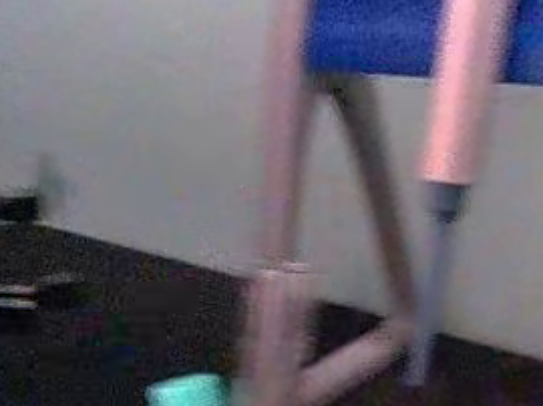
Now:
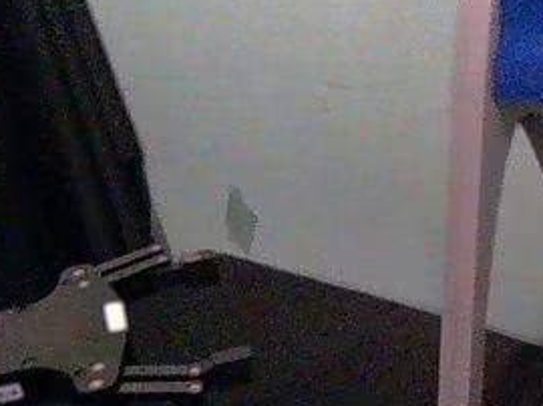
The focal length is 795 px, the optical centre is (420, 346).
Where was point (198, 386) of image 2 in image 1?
[29, 303]
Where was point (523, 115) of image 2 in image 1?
[329, 88]
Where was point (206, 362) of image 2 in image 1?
[36, 283]
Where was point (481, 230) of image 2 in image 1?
[291, 180]
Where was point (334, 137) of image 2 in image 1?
[152, 108]
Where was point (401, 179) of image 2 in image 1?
[217, 151]
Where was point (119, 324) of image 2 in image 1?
out of view
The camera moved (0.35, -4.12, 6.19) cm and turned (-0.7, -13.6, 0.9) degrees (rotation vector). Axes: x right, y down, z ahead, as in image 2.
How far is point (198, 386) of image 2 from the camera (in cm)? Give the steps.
Match in image 1: (29, 303)
Lens distortion: small
Without the rotation = (29, 303) rotated by (0.7, 13.6, -0.9) degrees = (242, 301)
Shift in y = 301 − 386 = -85 px
Pixels from centre = 301 − 346 = -45 px
Depth = (focal length × move down − pixels from centre × move ahead) / shift = (795 × (-4.12) − (-45) × 6.19) / (-85) = (-3275.4 − (-278.55)) / (-85) = -2996.85 / (-85) = 35.3 cm
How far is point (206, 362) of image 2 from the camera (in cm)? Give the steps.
Match in image 1: (36, 283)
Lens distortion: small
Without the rotation = (36, 283) rotated by (0.7, 13.6, -0.9) degrees = (247, 283)
Shift in y = 283 − 362 = -79 px
Pixels from centre = 283 − 346 = -63 px
Depth = (focal length × move down − pixels from centre × move ahead) / shift = (795 × (-4.12) − (-63) × 6.19) / (-79) = (-3275.4 − (-389.97)) / (-79) = -2885.43 / (-79) = 36.5 cm
